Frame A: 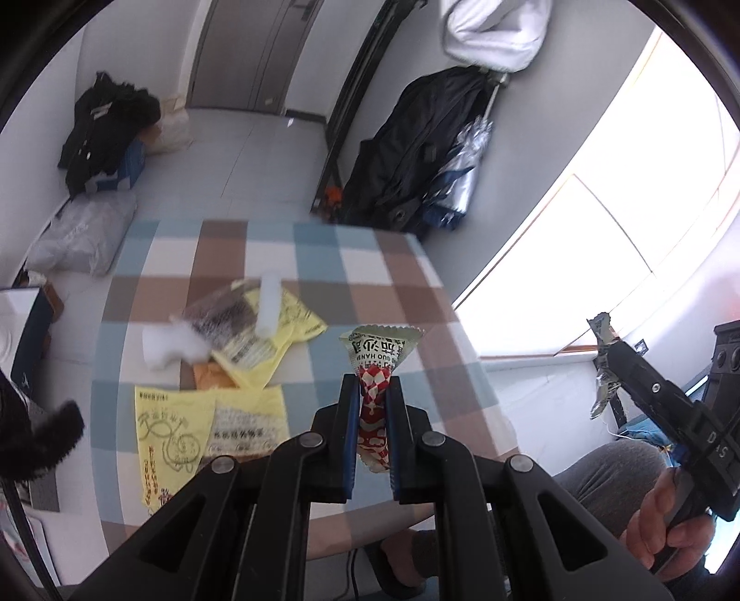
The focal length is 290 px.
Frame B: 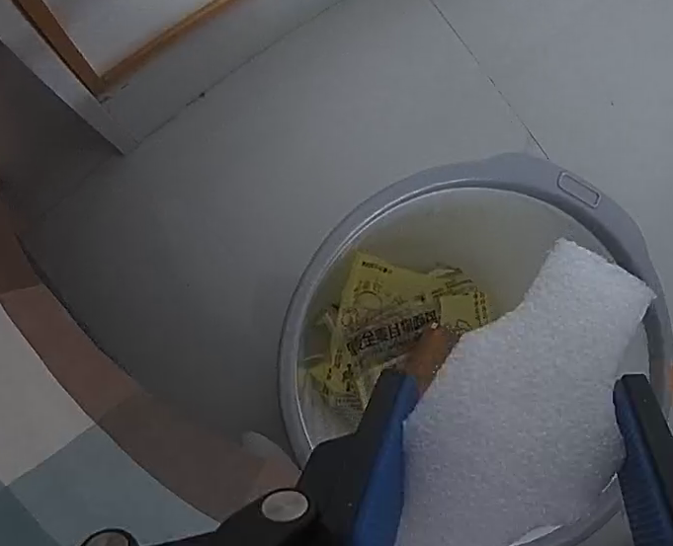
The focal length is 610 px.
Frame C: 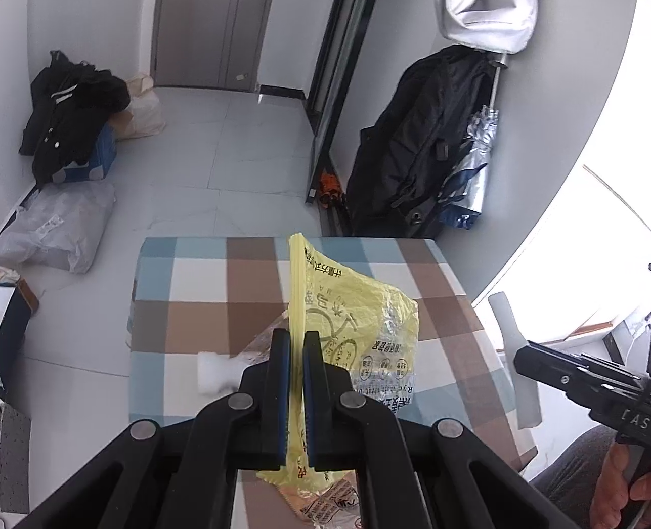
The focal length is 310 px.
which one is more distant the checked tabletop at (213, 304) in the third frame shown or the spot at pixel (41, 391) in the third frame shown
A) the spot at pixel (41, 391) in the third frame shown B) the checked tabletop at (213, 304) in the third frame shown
A
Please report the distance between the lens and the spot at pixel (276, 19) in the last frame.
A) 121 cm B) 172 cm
B
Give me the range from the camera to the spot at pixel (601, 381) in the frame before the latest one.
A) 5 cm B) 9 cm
B
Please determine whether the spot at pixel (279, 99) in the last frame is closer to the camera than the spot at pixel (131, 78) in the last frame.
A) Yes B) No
B
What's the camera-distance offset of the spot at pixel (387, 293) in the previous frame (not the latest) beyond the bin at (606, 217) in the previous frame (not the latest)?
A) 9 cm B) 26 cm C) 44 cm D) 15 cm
D
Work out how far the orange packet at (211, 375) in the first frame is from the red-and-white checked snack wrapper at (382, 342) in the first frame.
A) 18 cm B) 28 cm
A
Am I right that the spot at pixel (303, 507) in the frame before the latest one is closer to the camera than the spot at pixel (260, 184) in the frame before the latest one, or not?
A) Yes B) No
A
